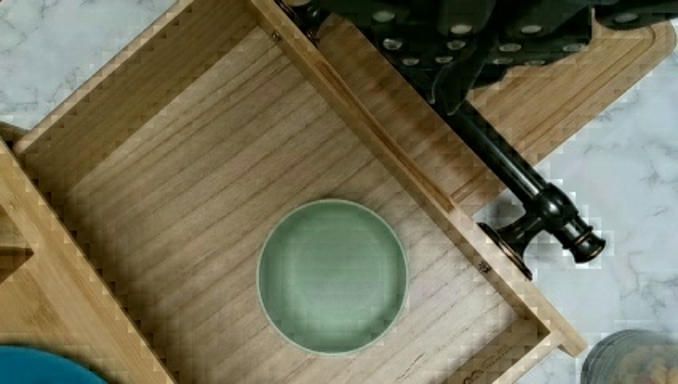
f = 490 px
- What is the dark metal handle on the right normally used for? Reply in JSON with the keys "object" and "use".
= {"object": "dark metal handle", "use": "gripping to pull open or push shut"}
- Which is farther away in this picture, the surface at (24, 340) or the round pale-green bowl at (333, 277)?
= round pale-green bowl at (333, 277)
- Looking at this photo, what's the depth of the surface at (287, 356)? (in mm) Digits only.
= 409
- How far is the surface at (408, 335) away from the surface at (24, 340)? (in mm) Digits only.
= 276
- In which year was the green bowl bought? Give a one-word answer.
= Unknown
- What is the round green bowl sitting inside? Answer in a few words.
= An open wooden drawer
- Kindly provide the distance between the surface at (287, 356) and the round pale-green bowl at (333, 277). (in mm) Digits only.
= 75
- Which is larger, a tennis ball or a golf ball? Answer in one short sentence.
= A tennis ball is larger than a golf ball.
